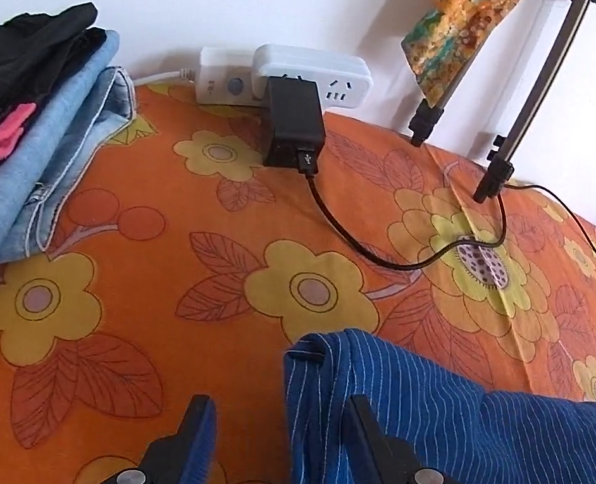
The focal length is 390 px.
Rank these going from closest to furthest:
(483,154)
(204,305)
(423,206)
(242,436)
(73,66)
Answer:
(242,436)
(204,305)
(73,66)
(423,206)
(483,154)

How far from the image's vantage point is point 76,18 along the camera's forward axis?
230 mm

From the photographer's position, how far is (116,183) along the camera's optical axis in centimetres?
23.6

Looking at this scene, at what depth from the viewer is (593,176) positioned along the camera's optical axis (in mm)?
446

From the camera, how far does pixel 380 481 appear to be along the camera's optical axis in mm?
74

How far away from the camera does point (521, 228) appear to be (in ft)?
1.188

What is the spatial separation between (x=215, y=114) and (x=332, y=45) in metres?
0.132

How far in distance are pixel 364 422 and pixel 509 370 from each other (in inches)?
6.71

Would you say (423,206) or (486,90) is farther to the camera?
(486,90)

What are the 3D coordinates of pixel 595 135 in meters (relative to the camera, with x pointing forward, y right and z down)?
(0.399, 0.397, -0.162)

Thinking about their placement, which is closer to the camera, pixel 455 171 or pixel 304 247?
pixel 304 247

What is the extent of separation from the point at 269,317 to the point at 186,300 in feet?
0.141

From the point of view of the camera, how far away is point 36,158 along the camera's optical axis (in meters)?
0.180

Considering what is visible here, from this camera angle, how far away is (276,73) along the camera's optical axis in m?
0.285

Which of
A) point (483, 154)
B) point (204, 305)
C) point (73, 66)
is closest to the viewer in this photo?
point (204, 305)

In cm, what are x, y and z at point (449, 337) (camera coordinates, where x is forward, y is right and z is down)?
(22.1, 9.3, 5.6)

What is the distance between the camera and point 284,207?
0.260 meters

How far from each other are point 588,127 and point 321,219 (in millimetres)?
413

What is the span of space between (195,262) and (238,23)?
0.245 meters

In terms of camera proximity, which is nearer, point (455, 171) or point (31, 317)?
point (31, 317)

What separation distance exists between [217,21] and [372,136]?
0.190 meters

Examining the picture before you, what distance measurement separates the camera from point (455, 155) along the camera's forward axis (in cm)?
42.8

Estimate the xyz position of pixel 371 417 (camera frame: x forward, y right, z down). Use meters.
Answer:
(0.101, 0.022, 0.049)
